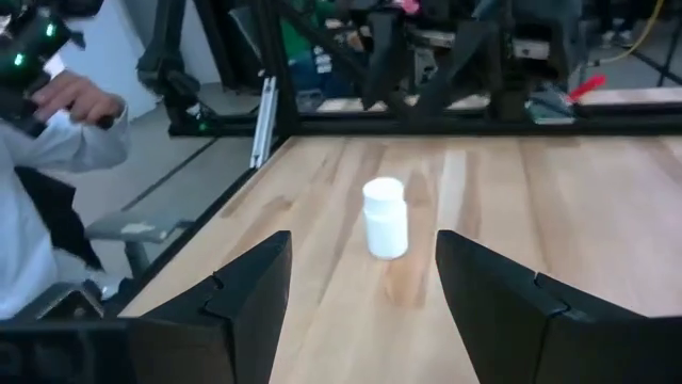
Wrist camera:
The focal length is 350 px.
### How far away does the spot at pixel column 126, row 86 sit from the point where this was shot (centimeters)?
354.7

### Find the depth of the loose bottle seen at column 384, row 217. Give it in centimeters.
30.9

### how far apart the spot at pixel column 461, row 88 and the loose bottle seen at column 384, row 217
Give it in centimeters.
12.4

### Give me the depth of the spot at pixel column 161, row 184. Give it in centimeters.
240.0

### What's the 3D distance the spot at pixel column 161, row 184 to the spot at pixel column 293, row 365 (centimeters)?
246.2

